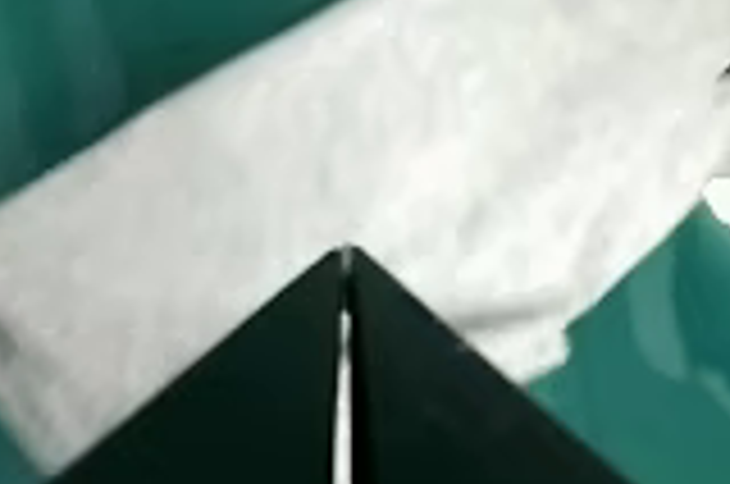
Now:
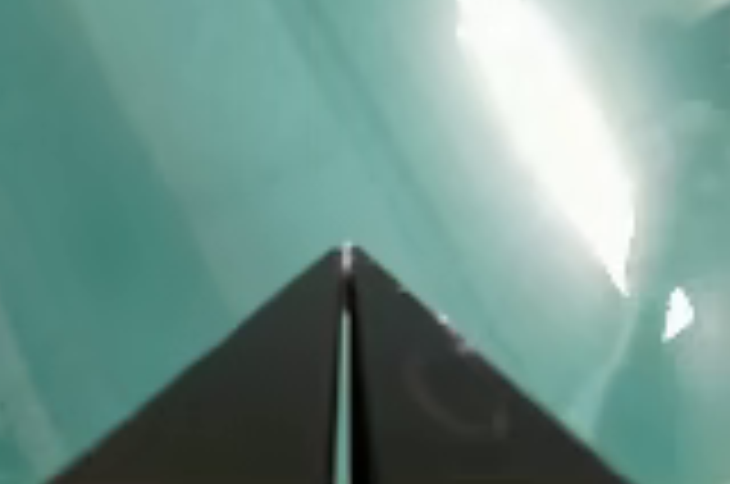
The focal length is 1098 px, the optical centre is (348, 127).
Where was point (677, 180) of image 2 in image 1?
out of view
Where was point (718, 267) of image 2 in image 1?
out of view
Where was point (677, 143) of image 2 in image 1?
out of view
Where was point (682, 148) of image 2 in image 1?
out of view
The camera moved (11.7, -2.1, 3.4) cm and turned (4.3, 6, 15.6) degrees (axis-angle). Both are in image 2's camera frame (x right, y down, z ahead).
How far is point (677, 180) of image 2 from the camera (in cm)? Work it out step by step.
In image 1: out of view, so can't triangulate
Estimated depth ≈ 56.4 cm
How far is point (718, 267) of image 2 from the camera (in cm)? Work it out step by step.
In image 1: out of view, so can't triangulate
Estimated depth ≈ 55.9 cm
